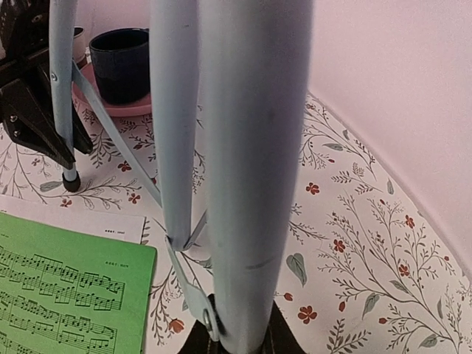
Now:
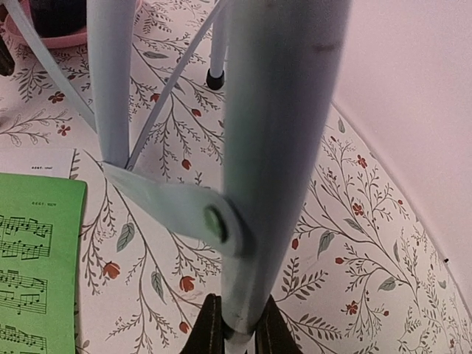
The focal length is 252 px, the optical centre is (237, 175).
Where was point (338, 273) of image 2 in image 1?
[380, 333]
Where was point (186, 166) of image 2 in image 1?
hidden
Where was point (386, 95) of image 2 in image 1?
[432, 152]
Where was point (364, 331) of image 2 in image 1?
out of view
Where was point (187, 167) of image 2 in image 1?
hidden
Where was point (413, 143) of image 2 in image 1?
[459, 197]
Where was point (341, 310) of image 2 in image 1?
out of view
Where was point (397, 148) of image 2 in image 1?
[445, 203]
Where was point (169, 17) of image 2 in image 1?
hidden
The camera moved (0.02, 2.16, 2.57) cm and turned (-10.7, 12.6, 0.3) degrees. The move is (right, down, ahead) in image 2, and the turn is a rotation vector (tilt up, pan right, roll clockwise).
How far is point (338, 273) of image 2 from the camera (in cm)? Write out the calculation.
In image 1: (380, 333)
Lens distortion: too large to triangulate
Depth ≈ 20.4 cm
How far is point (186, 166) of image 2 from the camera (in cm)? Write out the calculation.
In image 1: hidden, so can't triangulate
Depth ≈ 20.6 cm
